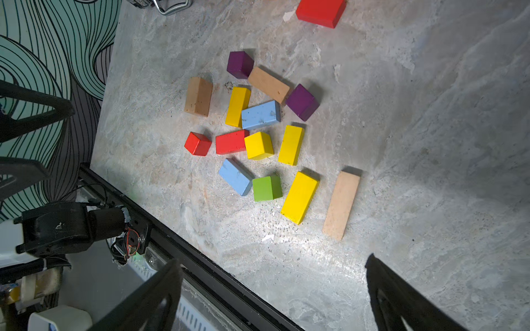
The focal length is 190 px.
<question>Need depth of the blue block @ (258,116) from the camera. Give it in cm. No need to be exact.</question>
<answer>28 centimetres</answer>
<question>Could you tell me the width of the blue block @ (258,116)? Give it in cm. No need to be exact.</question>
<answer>3 centimetres</answer>
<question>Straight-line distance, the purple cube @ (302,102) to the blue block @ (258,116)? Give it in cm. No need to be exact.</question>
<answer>7 centimetres</answer>
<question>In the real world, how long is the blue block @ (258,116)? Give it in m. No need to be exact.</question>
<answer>0.06 metres</answer>
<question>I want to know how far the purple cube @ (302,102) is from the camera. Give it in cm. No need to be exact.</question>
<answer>24 centimetres</answer>
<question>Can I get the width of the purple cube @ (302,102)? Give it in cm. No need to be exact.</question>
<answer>4 centimetres</answer>
